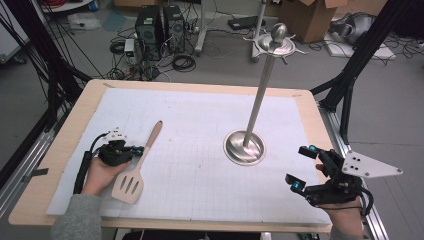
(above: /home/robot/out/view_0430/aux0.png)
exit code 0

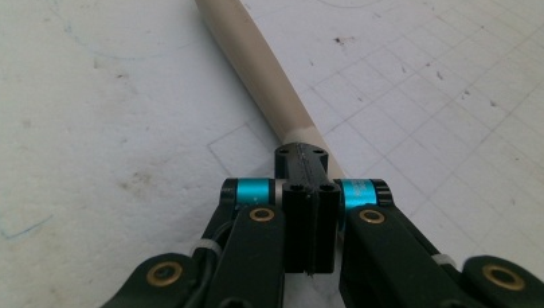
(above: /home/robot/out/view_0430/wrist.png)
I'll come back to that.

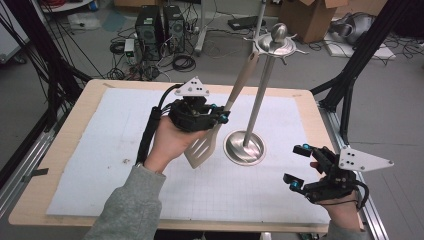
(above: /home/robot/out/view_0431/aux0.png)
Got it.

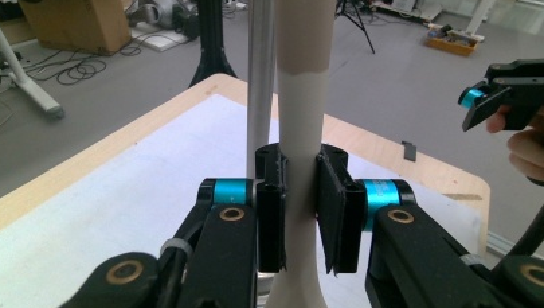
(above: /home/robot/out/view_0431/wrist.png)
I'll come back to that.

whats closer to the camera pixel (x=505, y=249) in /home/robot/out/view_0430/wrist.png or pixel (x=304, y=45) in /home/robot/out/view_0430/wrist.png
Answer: pixel (x=505, y=249) in /home/robot/out/view_0430/wrist.png
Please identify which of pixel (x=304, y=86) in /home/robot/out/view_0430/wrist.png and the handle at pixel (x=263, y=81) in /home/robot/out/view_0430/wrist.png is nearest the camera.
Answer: the handle at pixel (x=263, y=81) in /home/robot/out/view_0430/wrist.png
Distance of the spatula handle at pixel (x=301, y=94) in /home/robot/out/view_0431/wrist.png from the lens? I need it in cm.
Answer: approximately 8.5 cm
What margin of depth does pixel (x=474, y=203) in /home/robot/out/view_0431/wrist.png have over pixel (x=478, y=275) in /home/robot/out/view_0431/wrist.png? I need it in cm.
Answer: approximately 40.1 cm
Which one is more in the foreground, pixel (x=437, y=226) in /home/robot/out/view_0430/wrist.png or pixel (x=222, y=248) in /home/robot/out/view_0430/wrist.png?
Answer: pixel (x=222, y=248) in /home/robot/out/view_0430/wrist.png
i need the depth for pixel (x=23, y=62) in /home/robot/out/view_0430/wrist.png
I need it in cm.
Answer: approximately 12.9 cm
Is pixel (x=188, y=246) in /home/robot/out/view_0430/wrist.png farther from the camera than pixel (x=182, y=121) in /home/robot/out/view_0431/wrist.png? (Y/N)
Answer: N
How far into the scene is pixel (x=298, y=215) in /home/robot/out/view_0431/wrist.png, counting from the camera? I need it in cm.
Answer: approximately 9.4 cm
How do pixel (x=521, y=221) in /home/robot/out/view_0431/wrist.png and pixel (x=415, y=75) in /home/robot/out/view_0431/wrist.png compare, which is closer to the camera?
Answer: pixel (x=521, y=221) in /home/robot/out/view_0431/wrist.png
